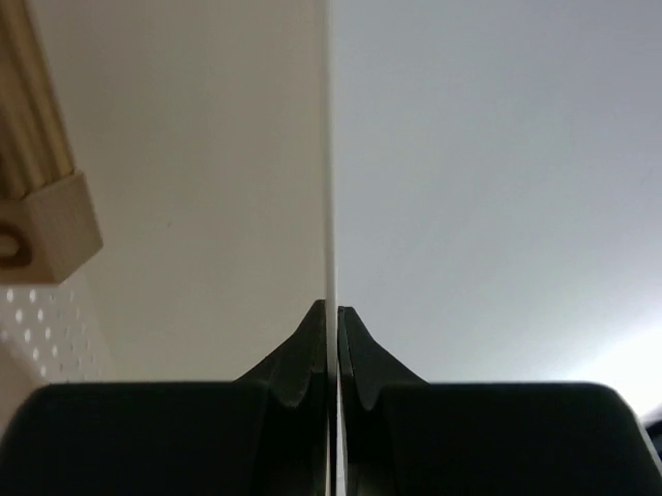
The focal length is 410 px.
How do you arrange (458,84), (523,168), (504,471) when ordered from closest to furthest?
(504,471) → (458,84) → (523,168)

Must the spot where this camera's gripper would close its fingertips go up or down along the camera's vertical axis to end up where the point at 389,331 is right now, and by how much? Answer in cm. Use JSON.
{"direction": "down", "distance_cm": 7.0}

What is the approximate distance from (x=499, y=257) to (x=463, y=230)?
0.055m

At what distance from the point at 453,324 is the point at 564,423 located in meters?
0.464

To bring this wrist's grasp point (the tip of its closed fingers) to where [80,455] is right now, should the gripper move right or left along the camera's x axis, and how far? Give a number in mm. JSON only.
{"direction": "left", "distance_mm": 17}

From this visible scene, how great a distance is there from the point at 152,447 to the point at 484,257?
0.438 m

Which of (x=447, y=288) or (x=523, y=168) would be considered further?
(x=447, y=288)

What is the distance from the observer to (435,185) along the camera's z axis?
0.393 metres

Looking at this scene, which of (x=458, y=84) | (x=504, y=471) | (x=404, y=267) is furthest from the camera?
(x=404, y=267)

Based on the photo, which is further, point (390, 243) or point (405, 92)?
point (390, 243)

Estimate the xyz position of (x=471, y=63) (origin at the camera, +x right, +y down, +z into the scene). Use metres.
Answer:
(0.112, -0.161, 0.342)

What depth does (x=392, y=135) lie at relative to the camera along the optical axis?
0.369 meters

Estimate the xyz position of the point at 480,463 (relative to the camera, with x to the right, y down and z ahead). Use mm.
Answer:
(11, 16, 30)

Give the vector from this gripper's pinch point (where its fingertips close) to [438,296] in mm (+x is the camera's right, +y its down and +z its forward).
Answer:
(114, 27, 305)

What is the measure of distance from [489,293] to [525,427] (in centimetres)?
45.4

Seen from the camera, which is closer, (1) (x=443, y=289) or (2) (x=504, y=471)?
(2) (x=504, y=471)

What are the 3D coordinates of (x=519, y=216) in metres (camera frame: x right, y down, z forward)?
(0.184, -0.037, 0.412)

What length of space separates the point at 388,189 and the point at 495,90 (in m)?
0.127

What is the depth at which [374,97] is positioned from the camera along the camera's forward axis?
0.351 meters

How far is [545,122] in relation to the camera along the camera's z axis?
1.210ft

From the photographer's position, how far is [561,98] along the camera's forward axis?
36.0 cm

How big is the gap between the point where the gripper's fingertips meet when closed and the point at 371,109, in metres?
0.256

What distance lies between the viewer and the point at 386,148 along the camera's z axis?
0.374 meters

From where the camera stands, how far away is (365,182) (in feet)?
1.278

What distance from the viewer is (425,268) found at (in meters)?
0.436

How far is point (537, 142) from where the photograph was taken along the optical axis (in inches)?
14.83

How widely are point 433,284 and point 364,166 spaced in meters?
0.155
